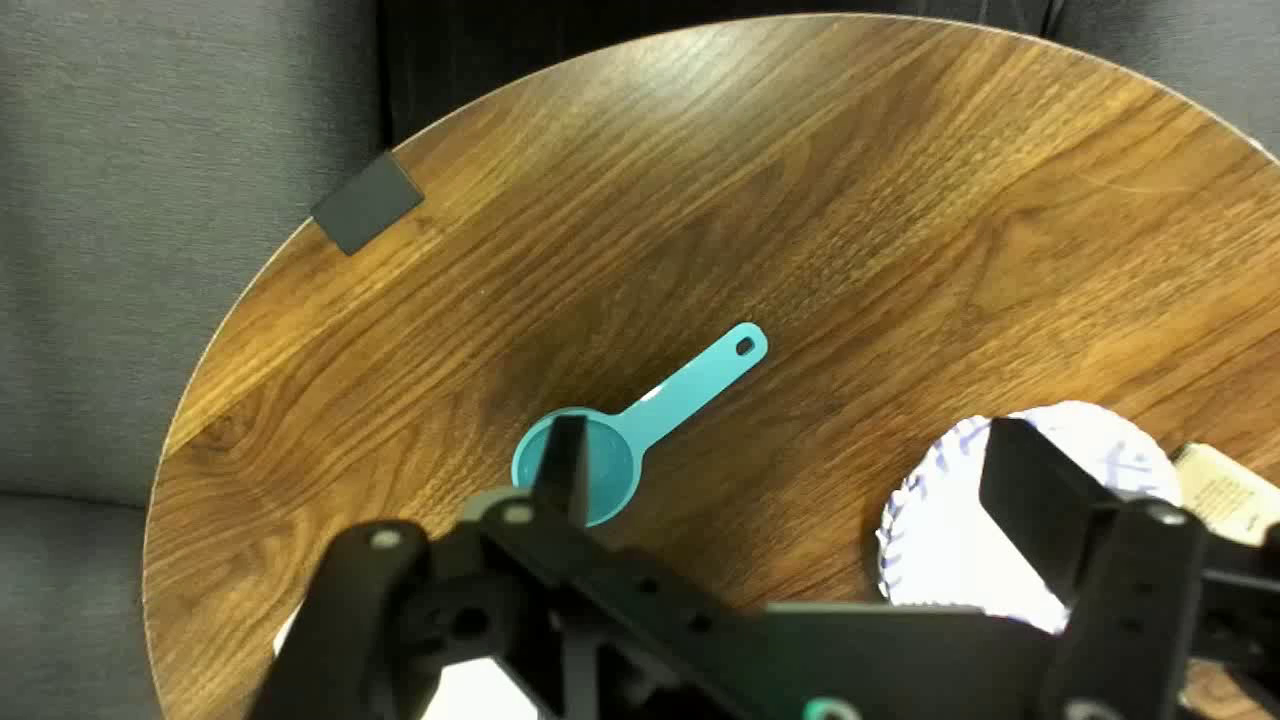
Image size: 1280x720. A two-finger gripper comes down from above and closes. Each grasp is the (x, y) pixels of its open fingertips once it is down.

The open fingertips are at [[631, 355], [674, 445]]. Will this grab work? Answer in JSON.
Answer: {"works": true}

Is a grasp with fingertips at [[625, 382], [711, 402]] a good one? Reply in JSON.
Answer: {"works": false, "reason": "finger_hits_object"}

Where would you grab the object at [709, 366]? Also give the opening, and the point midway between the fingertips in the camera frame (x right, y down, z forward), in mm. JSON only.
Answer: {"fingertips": [[627, 365], [694, 426]], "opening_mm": 48, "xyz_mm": [9, 17, 375]}

